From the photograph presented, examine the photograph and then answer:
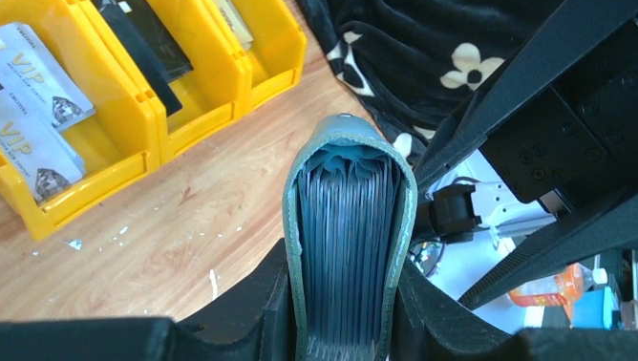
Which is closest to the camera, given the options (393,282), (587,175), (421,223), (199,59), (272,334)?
(272,334)

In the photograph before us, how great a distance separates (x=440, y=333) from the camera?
0.07 metres

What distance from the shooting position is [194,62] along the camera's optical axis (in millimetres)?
470

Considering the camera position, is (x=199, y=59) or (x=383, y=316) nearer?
(x=383, y=316)

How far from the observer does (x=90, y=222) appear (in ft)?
1.25

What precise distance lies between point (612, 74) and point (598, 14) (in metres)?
0.03

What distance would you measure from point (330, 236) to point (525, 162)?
0.13m

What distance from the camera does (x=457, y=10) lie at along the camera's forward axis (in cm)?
56.7

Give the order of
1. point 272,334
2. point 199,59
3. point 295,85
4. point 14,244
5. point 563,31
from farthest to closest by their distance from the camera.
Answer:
1. point 295,85
2. point 199,59
3. point 14,244
4. point 563,31
5. point 272,334

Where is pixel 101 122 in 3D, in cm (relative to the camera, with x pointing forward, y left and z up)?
(40.0, 20.2, 5.3)

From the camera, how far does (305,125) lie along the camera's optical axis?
60.7 centimetres

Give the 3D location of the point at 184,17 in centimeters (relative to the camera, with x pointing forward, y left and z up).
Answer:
(44.5, 13.9, 16.9)

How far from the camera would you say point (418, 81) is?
2.152 feet

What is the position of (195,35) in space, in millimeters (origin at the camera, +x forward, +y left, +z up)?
(450, 129, 152)

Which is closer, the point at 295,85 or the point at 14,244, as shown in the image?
the point at 14,244

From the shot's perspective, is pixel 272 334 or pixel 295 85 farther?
pixel 295 85

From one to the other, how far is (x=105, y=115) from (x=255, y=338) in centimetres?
38.5

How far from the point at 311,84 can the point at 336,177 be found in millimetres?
553

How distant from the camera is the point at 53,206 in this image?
1.070 feet

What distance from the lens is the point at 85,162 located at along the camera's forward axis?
38.9 cm

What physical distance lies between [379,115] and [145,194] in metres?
0.43

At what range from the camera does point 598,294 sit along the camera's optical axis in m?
3.75

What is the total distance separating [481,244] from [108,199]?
2.530 ft
